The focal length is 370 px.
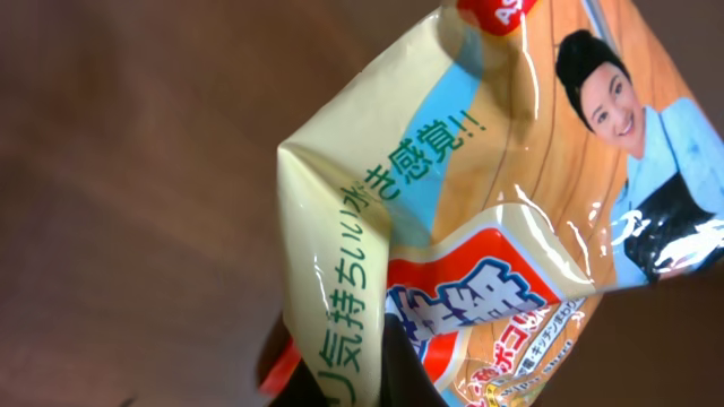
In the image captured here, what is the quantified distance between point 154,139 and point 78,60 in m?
0.081

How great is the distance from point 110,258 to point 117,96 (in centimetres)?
14.0

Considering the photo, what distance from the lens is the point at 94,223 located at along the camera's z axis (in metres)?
0.300

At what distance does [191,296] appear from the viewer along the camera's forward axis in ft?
1.146

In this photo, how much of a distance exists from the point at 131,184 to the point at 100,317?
113 millimetres

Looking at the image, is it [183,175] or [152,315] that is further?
[183,175]

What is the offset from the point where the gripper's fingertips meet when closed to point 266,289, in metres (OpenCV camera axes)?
(-0.106, 0.061, 0.310)

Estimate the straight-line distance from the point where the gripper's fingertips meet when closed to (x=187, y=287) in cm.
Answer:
30.5

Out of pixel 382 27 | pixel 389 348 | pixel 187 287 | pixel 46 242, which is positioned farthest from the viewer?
pixel 382 27

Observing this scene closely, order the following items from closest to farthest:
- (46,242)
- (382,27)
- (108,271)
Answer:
(46,242) < (108,271) < (382,27)

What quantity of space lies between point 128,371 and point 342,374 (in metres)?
0.328

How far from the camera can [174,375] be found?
0.335 m

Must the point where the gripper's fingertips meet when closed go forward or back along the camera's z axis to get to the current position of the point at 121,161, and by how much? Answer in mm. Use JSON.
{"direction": "forward", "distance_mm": 221}

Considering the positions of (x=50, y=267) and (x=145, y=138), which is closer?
(x=50, y=267)

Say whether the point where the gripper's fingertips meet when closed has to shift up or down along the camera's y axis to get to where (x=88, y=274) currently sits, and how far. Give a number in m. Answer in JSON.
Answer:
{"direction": "down", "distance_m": 0.023}

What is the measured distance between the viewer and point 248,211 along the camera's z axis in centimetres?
39.6

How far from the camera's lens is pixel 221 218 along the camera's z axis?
0.375 meters

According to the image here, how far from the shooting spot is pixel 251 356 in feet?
1.273

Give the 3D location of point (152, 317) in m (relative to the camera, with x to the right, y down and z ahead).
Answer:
(-0.188, 0.100, 0.324)

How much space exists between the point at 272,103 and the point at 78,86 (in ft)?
0.597

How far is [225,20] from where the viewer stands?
0.391 meters

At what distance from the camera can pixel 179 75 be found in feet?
1.161

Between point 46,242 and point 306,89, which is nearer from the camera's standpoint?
point 46,242

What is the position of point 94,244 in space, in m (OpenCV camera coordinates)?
(-0.221, 0.033, 0.299)

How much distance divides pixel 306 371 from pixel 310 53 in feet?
1.526

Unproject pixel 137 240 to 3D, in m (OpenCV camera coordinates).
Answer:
(-0.198, 0.031, 0.320)

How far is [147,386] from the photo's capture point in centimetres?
31.9
